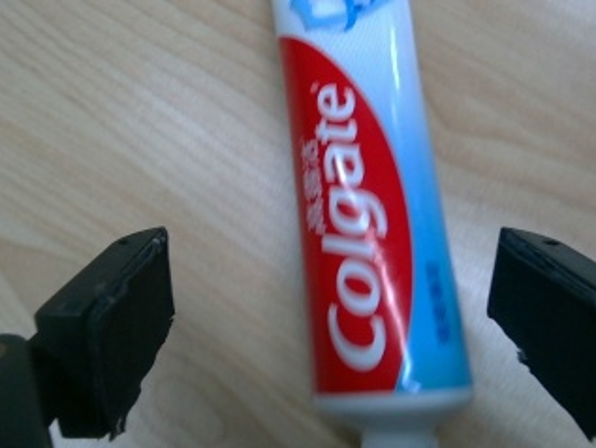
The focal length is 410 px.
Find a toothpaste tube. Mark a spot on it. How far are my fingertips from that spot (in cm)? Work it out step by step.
Where the fingertips would meet: pixel (326, 249), depth ≈ 11.2 cm
Toothpaste tube: pixel (393, 381), depth ≈ 8.9 cm
Ahead = object depth - fingertip depth = 8.9 - 11.2 = -2.3 cm
Right of the fingertips ≈ 1.3 cm
Down from the fingertips ≈ 2.8 cm
Distance = √(ahead² + right² + down²) = √((-2.3)² + 1.3² + 2.8²) = 3.8 cm
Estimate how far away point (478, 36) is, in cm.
14.6
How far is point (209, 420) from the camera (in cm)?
11.8
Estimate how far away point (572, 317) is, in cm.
6.9
